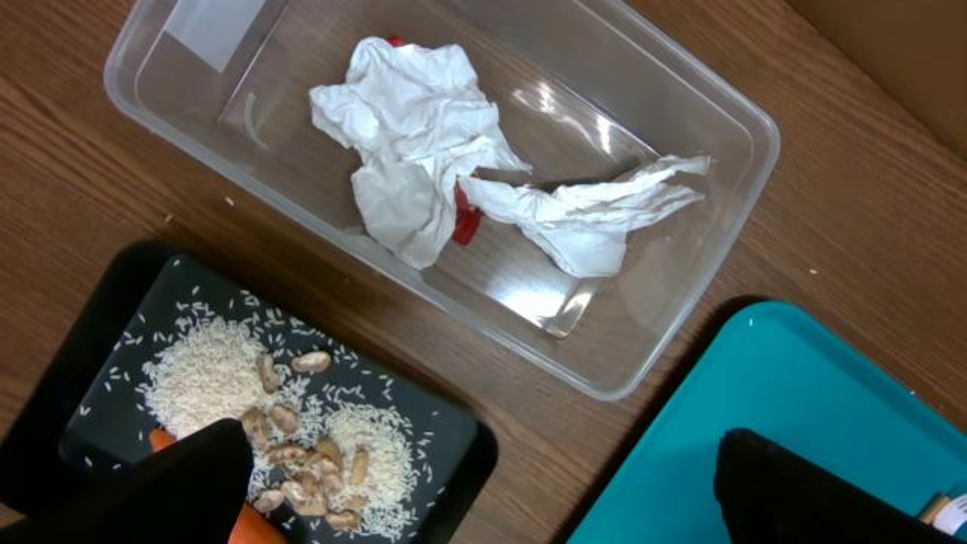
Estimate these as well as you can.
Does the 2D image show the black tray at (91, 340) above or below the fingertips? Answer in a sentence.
In the 2D image, the black tray at (91, 340) is above the fingertips.

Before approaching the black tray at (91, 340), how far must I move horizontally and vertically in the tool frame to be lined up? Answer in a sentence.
The in-plane displacement from the gripper axis to the black tray at (91, 340) amounts to 26.1 cm to the left and 10.9 cm down.

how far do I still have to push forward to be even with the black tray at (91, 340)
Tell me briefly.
19.7 cm ahead.

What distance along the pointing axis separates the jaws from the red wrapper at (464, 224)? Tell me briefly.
Around 23.0 cm to go.

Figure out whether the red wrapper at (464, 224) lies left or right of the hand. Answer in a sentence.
That's left.

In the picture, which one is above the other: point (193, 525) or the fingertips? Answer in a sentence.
In the picture, the fingertips are above point (193, 525).

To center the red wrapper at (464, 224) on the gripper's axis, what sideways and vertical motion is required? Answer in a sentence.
Move 1.4 cm to the left and 3.9 cm down.

